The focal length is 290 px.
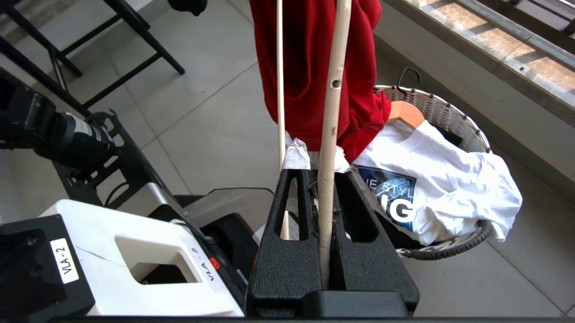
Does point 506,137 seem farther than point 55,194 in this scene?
No

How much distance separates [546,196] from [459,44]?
490 mm

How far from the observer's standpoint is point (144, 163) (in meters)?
0.537

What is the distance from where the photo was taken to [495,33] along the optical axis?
0.699 meters

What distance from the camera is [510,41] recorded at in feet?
2.240

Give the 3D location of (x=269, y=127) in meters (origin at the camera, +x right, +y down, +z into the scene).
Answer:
(-0.074, -0.120, 1.053)

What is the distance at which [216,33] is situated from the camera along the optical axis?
1.276 metres

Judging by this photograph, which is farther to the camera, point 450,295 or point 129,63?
point 129,63

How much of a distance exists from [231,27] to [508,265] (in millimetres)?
1298

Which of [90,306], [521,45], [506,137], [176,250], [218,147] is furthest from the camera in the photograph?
[218,147]

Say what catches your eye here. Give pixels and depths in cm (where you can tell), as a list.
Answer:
- wooden hanger (404, 114)
- basket (440, 112): 61.7 cm

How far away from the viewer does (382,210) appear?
21.38 inches

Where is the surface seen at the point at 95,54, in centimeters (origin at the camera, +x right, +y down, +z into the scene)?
(-93.3, -50.9, 138.4)

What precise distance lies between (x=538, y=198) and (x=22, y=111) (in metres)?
1.152

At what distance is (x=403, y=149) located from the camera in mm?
589

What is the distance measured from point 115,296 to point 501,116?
3.066ft

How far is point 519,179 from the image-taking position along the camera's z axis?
0.834 meters

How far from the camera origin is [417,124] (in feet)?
1.916
